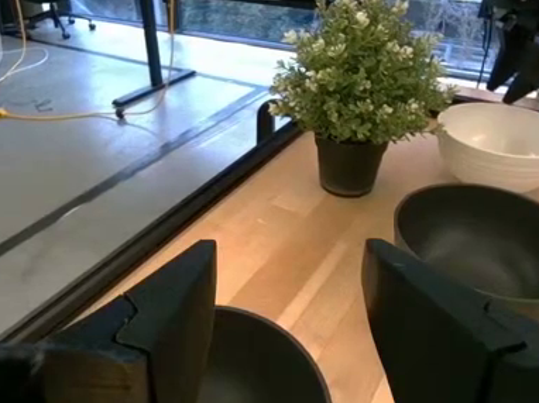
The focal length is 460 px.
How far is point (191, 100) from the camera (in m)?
3.041
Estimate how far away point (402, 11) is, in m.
0.467
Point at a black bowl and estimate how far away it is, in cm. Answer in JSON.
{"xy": [495, 240], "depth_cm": 43.2}
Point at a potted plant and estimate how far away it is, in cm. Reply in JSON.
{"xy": [357, 90], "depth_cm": 43.8}
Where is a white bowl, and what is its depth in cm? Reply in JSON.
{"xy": [503, 162], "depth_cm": 48.4}
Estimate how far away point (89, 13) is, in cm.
435.9
